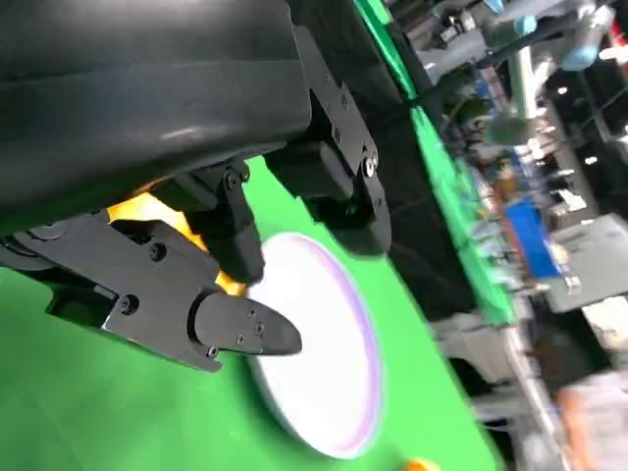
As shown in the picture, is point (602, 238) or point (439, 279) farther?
point (602, 238)

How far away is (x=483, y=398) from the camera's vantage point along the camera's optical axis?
1326 millimetres

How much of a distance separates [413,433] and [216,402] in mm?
317

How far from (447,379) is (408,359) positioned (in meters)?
0.172

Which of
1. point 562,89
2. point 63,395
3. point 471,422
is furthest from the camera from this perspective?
point 562,89

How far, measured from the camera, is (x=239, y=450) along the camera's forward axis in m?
0.247

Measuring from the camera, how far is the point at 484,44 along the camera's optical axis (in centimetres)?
141.3

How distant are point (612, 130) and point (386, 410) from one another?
6.190 metres

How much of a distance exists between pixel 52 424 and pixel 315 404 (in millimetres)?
202

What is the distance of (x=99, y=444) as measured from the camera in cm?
18.1

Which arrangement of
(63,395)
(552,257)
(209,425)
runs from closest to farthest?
(63,395), (209,425), (552,257)

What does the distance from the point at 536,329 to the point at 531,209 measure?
0.497 metres

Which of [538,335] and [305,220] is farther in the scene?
[538,335]

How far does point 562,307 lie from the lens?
1.241m

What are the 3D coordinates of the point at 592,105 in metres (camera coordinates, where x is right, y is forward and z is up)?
(3.637, 5.091, 1.762)

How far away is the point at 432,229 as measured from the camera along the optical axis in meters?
1.064

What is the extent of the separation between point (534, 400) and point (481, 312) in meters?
0.358

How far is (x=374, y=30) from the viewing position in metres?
0.974

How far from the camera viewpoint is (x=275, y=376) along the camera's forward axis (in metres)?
0.298

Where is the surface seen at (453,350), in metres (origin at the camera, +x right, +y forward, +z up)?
(0.579, 1.658, -0.492)

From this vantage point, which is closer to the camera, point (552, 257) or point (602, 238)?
point (552, 257)

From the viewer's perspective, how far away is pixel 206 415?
23.7cm

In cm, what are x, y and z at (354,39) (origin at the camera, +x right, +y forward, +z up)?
(8.8, 95.4, 49.2)
